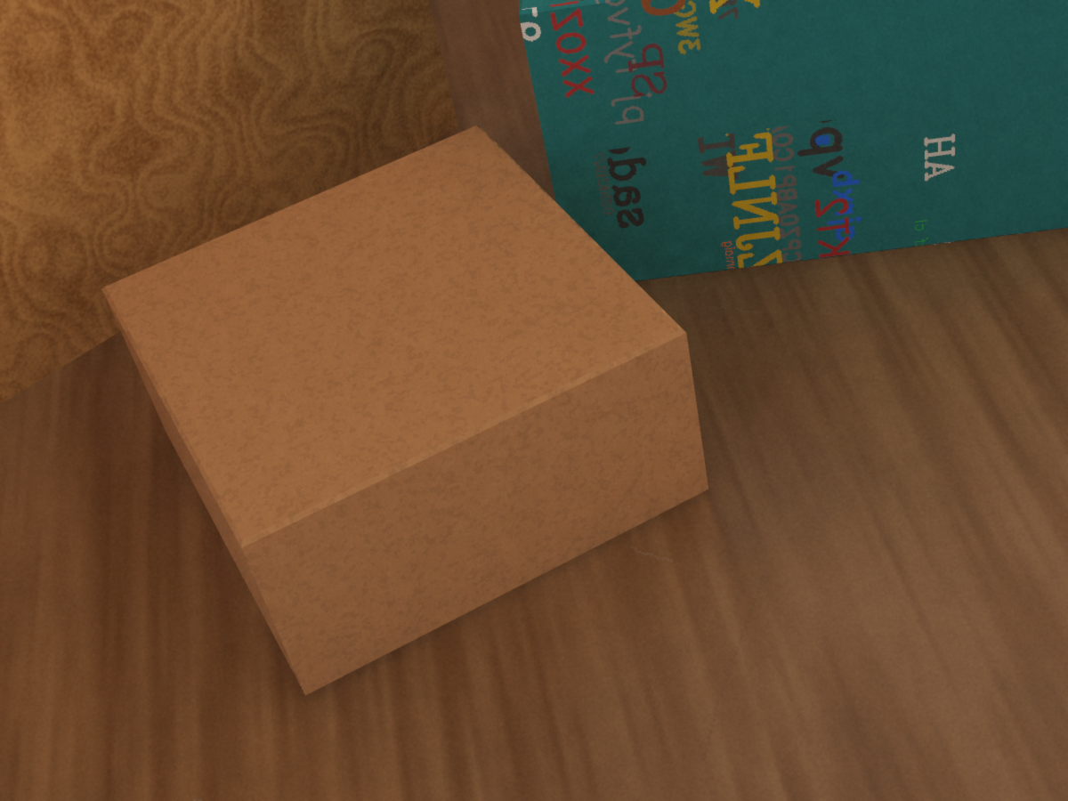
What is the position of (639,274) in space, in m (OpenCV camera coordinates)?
(0.025, -0.030, 0.387)

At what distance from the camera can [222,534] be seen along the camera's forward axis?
34.0 cm

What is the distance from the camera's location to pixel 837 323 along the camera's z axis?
0.367 metres

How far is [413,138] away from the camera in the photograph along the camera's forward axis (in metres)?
0.443

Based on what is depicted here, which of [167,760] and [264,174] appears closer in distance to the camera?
[167,760]

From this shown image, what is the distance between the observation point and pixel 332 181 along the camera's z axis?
43.2cm

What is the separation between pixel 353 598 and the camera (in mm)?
306

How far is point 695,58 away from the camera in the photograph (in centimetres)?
34.7

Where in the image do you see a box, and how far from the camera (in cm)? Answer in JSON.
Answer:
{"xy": [412, 398], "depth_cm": 30.5}

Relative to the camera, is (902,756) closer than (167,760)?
Yes

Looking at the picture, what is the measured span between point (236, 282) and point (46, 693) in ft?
0.298

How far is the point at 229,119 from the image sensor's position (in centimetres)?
40.2

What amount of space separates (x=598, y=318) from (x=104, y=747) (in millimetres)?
125

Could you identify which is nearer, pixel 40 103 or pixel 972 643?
pixel 972 643

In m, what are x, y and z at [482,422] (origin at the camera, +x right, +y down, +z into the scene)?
(-0.009, 0.004, 0.297)

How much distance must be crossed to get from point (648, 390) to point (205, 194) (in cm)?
14.9

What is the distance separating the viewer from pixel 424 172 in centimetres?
35.9

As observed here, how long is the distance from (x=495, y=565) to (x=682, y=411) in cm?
4.7
